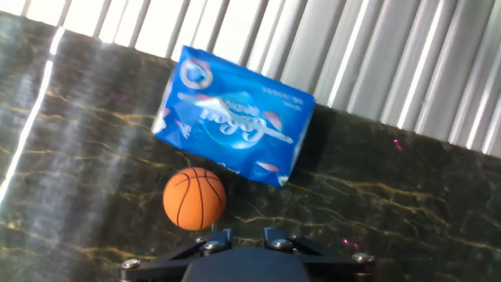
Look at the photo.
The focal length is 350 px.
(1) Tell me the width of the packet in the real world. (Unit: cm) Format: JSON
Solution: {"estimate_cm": 9.4}
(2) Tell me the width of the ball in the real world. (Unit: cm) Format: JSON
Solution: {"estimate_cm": 5.8}
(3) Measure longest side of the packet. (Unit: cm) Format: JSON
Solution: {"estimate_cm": 13.9}
